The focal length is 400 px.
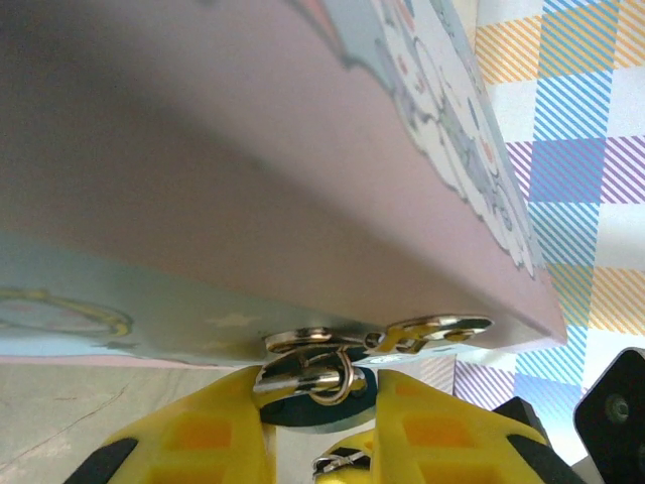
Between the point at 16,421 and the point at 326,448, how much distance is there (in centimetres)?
20.1

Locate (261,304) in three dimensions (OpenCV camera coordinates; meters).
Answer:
(-0.009, 0.009, 0.062)

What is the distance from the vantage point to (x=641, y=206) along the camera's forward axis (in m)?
0.513

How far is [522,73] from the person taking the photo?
22.56 inches

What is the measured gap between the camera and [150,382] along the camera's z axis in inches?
5.81

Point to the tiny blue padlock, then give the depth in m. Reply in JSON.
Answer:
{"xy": [303, 404], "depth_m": 0.079}

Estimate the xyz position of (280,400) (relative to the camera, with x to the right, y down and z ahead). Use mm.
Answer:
(-7, 30, 76)

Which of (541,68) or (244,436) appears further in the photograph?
(541,68)

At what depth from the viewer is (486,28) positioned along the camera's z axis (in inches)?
23.36

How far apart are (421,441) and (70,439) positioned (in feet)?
0.385

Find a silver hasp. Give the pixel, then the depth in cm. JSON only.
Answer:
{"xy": [403, 334], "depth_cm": 7.8}

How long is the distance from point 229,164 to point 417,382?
0.220 ft

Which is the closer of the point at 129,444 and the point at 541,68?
the point at 129,444

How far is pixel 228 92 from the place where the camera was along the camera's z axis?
0.100 feet

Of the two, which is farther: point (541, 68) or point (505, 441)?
point (541, 68)

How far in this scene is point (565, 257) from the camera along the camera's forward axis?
56.2 cm

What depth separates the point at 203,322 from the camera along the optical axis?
0.226ft

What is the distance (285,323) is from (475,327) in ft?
0.125

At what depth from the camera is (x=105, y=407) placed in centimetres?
13.3
